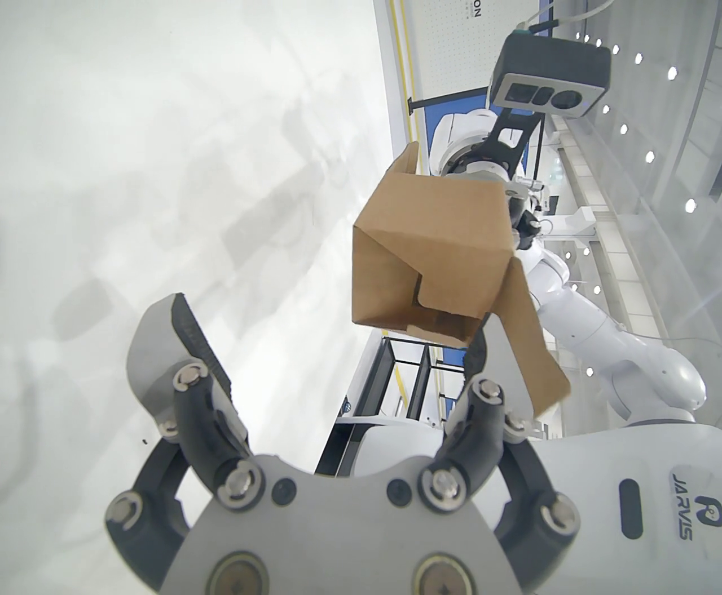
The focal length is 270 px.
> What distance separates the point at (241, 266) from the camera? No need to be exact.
24 cm.
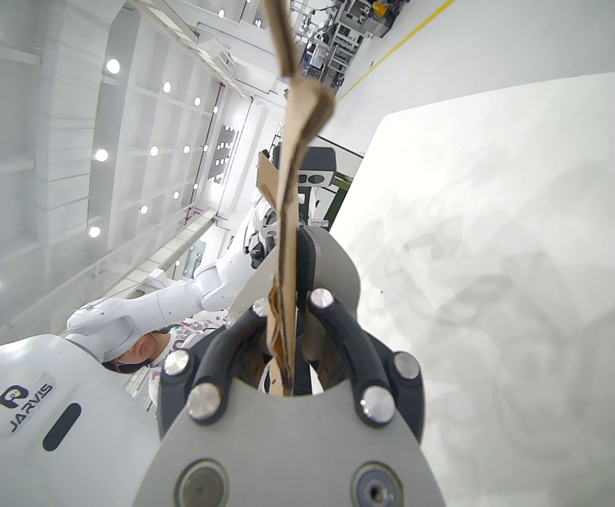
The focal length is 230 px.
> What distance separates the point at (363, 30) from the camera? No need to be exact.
271 cm.
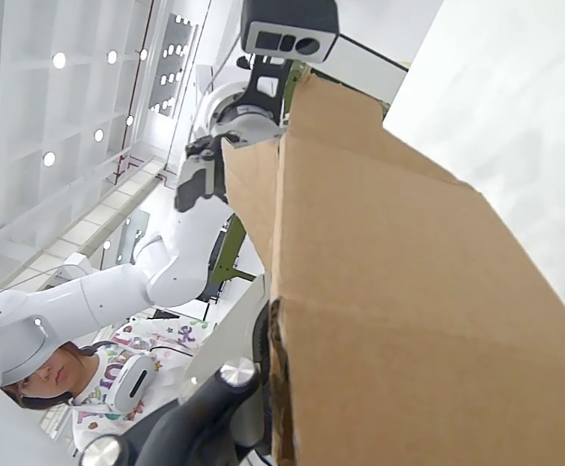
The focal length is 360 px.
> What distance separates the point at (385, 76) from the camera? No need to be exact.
133 cm.
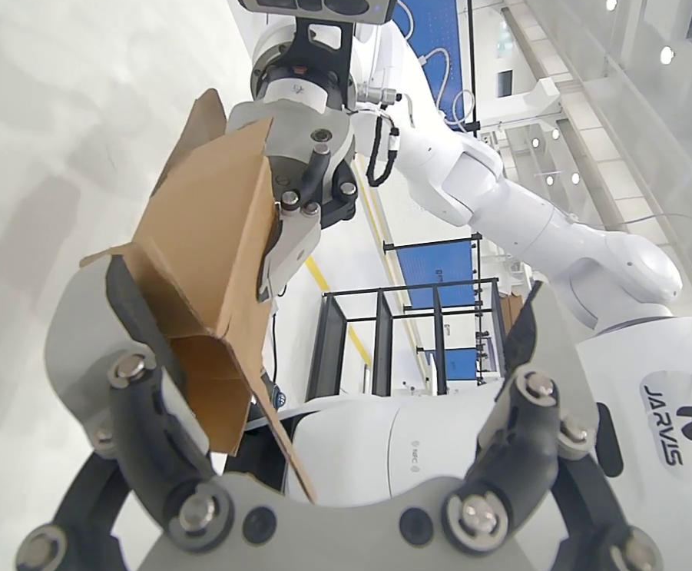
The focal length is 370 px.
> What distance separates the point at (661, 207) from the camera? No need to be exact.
418 cm.
